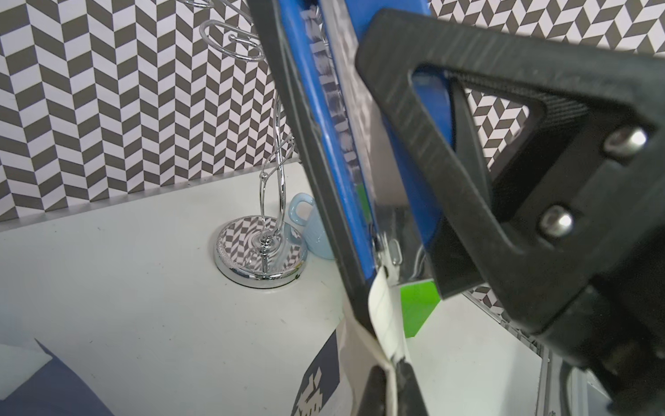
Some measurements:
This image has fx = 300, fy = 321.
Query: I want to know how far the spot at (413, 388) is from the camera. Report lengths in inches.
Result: 3.0 in.
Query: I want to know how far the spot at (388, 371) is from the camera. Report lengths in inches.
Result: 3.3 in.
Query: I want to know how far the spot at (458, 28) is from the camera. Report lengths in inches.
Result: 2.6 in.
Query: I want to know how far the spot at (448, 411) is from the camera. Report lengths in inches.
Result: 16.4 in.
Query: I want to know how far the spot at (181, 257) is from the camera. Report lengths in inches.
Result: 19.7 in.
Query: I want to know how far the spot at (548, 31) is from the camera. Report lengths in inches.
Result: 17.5 in.
